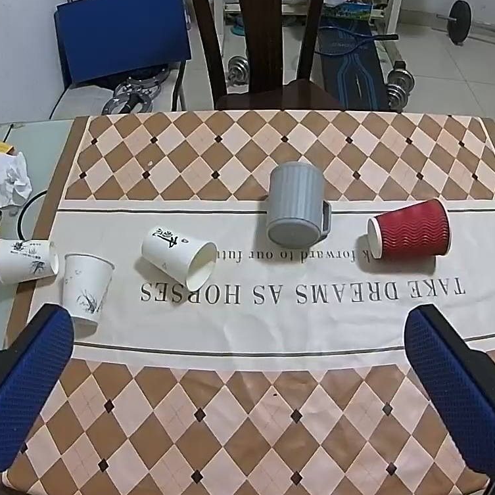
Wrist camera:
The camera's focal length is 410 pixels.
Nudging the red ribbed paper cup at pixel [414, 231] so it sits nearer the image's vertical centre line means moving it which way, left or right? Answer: left
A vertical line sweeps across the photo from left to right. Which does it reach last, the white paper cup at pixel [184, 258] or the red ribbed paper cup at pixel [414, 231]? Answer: the red ribbed paper cup
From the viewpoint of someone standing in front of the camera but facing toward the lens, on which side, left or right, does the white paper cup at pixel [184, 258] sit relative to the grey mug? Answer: right
